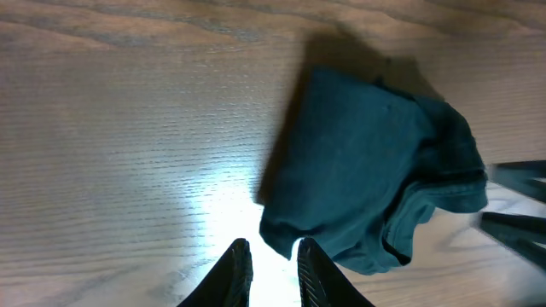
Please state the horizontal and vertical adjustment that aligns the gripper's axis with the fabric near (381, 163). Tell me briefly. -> Shift 3.2 inches right and 1.1 inches down.
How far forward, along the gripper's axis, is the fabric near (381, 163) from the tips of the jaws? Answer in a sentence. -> In the pointing direction, the distance still to close between the jaws and the fabric near (381, 163) is 4.6 inches.
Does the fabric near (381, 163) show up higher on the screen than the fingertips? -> Yes.
